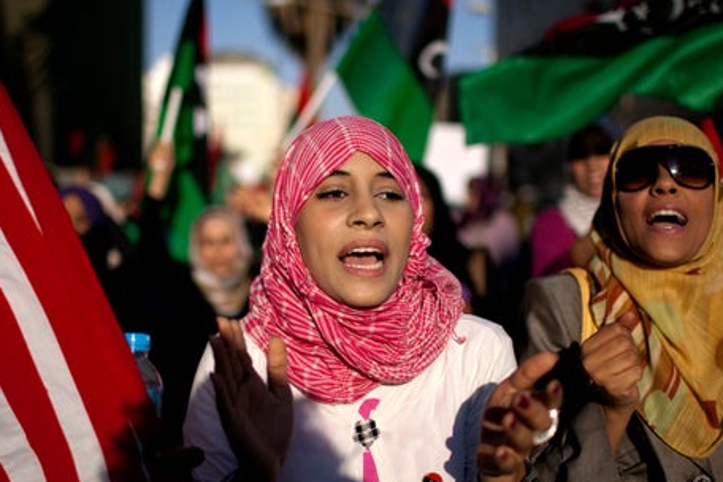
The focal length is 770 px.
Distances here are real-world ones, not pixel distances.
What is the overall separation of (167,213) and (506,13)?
4098 cm

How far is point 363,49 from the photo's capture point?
5.20m

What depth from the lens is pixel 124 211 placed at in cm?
933

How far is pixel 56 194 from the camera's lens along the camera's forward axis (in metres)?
1.73

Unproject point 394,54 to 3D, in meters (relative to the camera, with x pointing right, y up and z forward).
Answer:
(0.21, 1.25, 5.21)

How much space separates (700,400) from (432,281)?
0.78 meters

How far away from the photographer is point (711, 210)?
226cm

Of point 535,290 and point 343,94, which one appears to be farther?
point 343,94

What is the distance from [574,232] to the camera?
14.5 feet

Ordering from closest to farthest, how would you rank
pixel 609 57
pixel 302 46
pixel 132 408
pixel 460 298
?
pixel 132 408 → pixel 460 298 → pixel 609 57 → pixel 302 46

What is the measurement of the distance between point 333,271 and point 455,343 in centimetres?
38

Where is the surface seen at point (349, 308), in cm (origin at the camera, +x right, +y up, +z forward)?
(-3, -16, 187)

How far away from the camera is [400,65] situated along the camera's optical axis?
205 inches

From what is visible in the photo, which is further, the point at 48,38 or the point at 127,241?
the point at 48,38

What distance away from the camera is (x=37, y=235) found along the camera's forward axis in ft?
5.54

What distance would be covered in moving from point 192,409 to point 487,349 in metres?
0.75

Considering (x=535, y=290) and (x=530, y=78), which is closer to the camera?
(x=535, y=290)

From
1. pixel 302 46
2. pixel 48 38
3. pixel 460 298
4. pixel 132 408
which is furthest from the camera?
pixel 302 46

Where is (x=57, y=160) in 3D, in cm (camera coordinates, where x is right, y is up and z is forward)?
(-822, 217, 2045)

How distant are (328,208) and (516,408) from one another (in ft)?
2.28

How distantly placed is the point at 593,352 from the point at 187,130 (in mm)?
4976

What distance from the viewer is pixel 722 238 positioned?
7.50ft

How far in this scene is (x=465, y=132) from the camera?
445 cm
